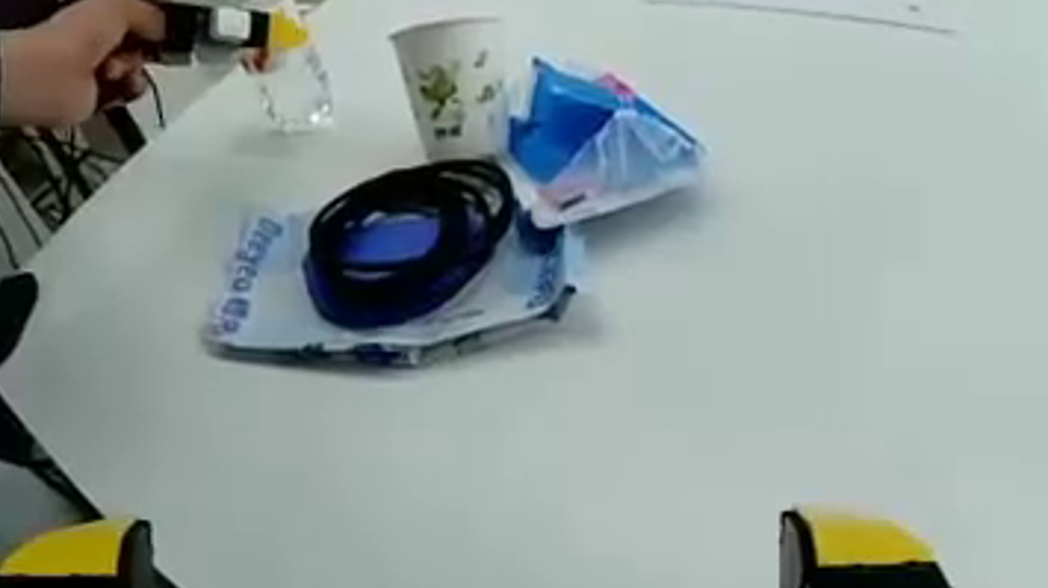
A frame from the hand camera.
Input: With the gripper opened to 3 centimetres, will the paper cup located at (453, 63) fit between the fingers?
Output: No.
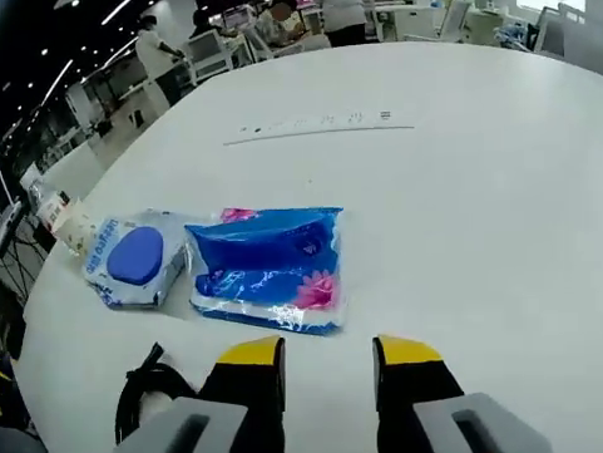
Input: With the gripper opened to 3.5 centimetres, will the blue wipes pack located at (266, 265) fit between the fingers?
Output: No.
